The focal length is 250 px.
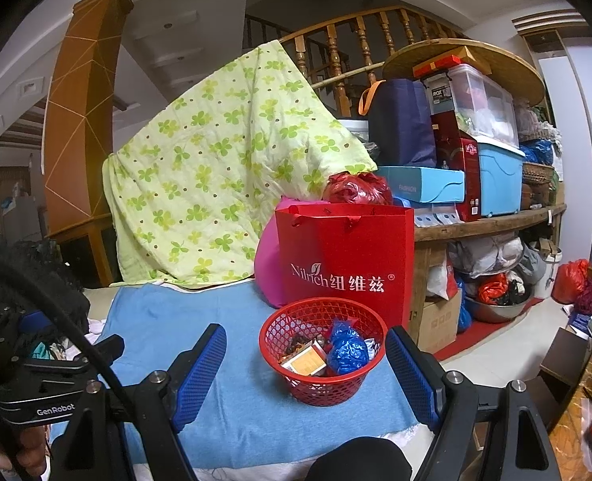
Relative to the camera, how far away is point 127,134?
3.429m

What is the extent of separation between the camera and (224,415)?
0.386m

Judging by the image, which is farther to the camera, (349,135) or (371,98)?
(349,135)

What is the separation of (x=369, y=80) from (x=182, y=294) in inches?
72.74

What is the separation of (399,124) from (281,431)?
96.8 cm

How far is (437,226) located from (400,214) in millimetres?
277

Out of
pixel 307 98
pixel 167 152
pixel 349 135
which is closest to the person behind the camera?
pixel 349 135

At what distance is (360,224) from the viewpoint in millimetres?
490

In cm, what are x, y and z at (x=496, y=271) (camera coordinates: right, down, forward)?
(108.0, 14.3, 98.6)

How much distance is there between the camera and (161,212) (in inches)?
48.41

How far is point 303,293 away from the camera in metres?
0.652

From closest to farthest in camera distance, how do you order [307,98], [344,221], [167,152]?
[344,221] → [307,98] → [167,152]

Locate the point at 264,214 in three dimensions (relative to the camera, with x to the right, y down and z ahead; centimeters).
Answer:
(-15.7, -13.2, 122.2)

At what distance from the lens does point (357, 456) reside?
0.215 metres

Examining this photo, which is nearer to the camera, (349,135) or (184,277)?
(349,135)

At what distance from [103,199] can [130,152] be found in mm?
327

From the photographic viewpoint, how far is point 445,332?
984 millimetres

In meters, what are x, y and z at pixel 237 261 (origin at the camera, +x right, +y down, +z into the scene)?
(-0.305, 0.105, 1.244)

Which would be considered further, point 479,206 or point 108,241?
point 108,241

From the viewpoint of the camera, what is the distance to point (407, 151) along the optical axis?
787 mm

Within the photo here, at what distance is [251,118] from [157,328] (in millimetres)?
1086

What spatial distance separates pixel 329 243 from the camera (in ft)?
1.744

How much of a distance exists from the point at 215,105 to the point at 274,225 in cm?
90.8
